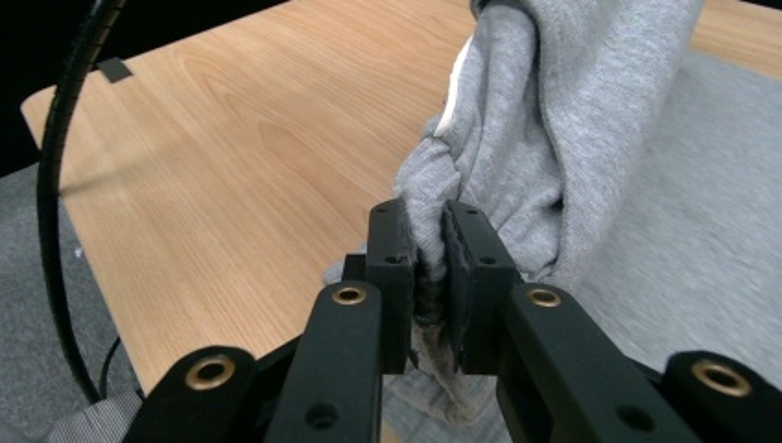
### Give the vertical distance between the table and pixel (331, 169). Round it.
It's 0 inches up.

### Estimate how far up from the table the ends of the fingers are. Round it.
I'd estimate 4 inches.

